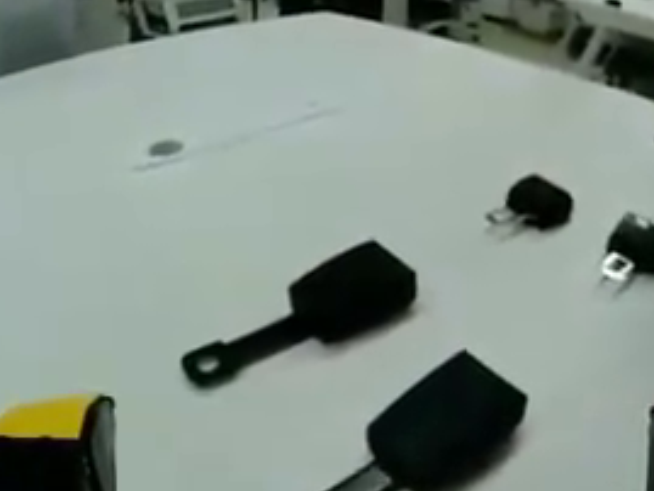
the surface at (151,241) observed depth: 422 mm
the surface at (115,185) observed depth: 499 mm
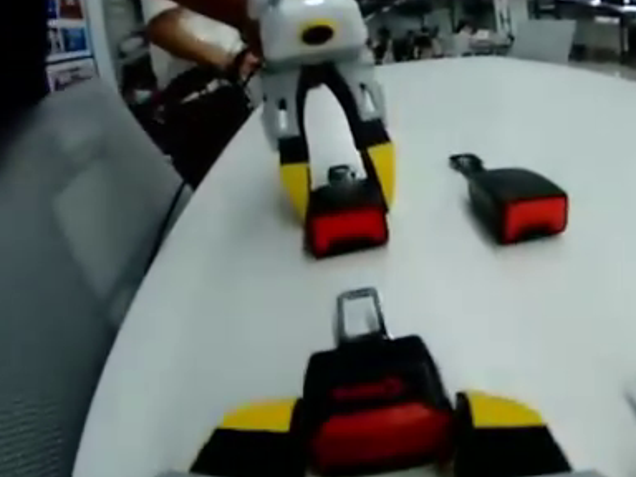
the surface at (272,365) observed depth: 158 mm
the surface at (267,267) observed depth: 230 mm
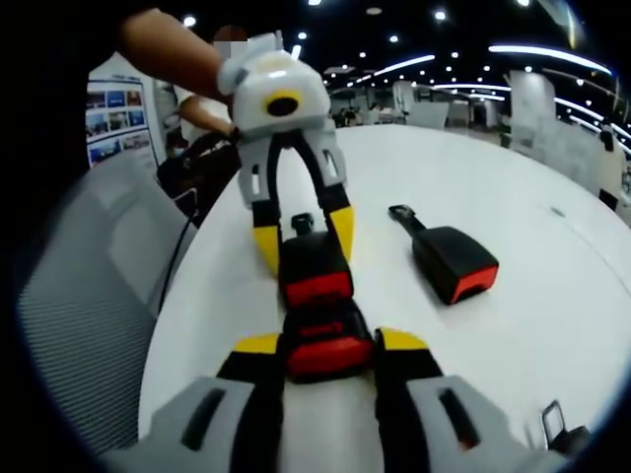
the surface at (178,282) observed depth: 196 mm
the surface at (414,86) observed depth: 4155 mm
